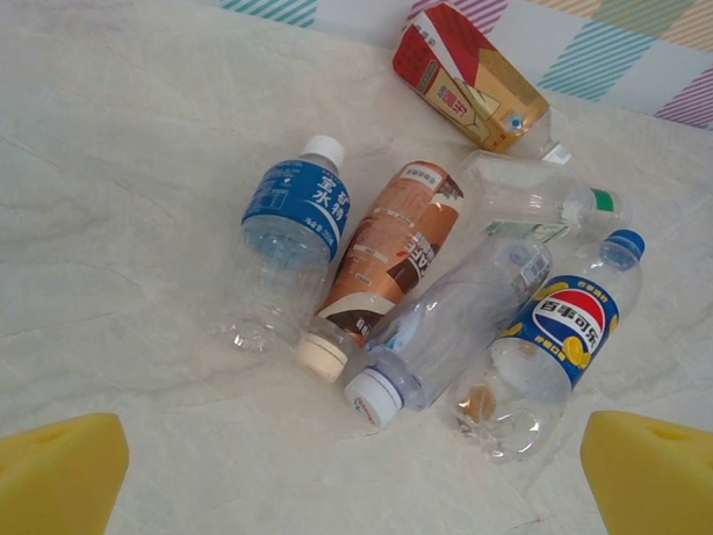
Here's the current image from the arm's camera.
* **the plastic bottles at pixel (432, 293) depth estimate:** 12.0 inches
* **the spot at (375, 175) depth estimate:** 15.2 inches
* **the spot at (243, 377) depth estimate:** 11.2 inches
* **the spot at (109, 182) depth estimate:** 12.3 inches
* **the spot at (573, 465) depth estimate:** 12.8 inches
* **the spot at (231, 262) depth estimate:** 12.0 inches
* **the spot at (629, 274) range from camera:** 15.3 inches
